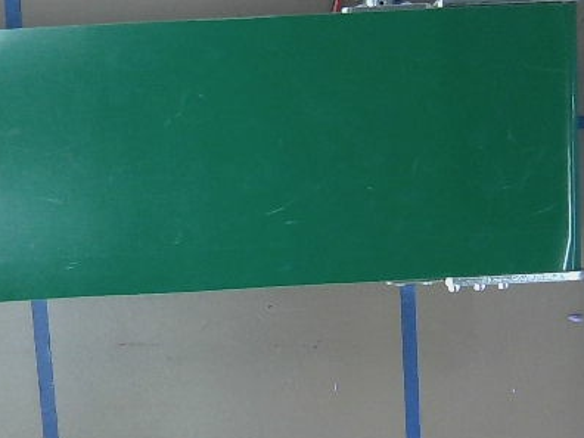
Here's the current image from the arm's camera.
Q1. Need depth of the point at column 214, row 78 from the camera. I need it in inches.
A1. About 14.9 inches.

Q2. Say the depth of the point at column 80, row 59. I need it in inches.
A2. I'd say 14.8 inches.

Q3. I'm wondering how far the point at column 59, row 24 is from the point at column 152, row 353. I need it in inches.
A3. Close to 8.8 inches.

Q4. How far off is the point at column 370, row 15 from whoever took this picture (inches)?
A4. 14.8 inches.

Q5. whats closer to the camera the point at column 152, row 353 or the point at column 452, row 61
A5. Looks like the point at column 452, row 61.

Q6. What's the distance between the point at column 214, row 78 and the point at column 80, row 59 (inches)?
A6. About 2.9 inches apart.

